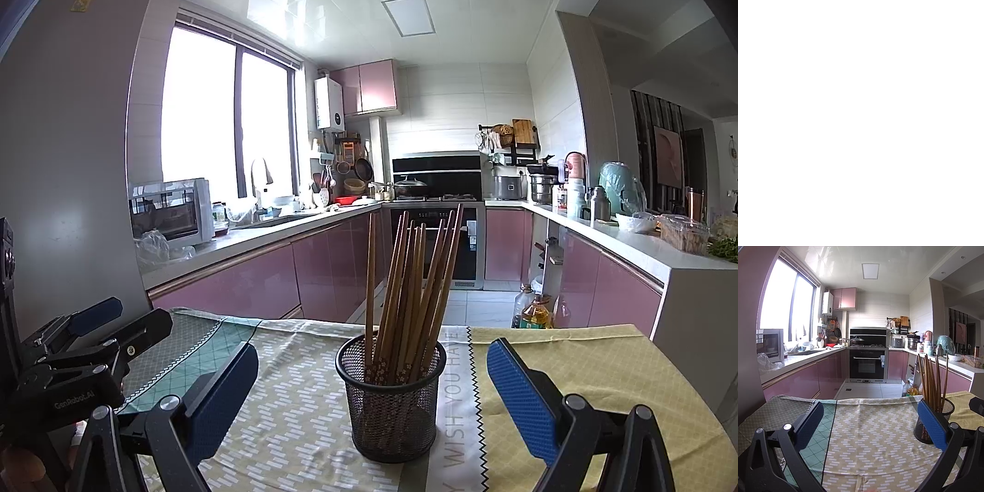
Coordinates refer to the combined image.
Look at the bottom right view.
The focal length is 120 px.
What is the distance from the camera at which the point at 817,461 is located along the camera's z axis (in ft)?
0.571

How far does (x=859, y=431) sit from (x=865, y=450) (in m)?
0.066

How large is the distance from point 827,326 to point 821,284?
1038mm

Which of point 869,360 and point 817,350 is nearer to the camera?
point 817,350

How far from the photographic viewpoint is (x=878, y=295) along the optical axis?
2.603 metres

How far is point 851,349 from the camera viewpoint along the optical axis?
246.3cm

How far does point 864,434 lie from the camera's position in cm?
27.0

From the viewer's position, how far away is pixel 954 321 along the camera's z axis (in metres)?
2.501

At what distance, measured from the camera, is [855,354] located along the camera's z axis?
248.9cm

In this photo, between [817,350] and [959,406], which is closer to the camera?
[959,406]

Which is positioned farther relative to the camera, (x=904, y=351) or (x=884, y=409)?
(x=904, y=351)

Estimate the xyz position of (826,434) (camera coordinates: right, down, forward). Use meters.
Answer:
(-0.094, 0.170, 0.263)

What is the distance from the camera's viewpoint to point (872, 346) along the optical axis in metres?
2.460

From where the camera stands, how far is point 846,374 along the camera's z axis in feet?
8.589

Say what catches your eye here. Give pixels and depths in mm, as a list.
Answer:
- chopsticks (932, 378): 273 mm
- tablecloth (869, 435): 266 mm
- oven (868, 365): 2538 mm

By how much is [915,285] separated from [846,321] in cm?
192.2

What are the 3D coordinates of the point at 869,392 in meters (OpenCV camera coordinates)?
(0.151, 0.438, 2.193)

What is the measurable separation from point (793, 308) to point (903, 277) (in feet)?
6.911
